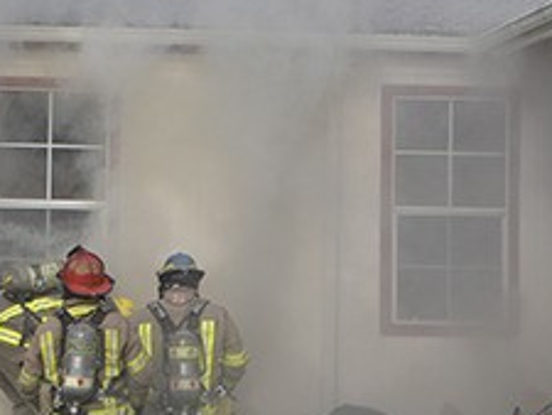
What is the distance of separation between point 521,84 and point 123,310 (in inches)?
163

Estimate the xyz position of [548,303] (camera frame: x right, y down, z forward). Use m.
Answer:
(1.98, 0.69, 16.26)

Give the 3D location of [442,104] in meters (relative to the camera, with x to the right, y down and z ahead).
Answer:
(1.22, -0.75, 16.21)

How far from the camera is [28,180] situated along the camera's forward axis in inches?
619

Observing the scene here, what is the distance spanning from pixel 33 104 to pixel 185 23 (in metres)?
1.31

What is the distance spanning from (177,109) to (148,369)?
9.91 ft

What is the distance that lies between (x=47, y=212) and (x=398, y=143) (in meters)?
2.62

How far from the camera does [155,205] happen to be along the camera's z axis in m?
15.8

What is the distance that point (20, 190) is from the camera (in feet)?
51.5

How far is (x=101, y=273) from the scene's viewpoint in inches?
520

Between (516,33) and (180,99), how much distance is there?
8.37 feet

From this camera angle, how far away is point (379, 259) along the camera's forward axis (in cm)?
1615

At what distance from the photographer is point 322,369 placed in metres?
15.9

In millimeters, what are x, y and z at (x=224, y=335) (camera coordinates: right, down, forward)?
(-321, 791, 13759)

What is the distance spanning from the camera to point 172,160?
623 inches

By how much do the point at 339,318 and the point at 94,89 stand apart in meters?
2.43

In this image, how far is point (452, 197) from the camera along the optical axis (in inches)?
639

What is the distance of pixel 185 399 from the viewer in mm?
13662
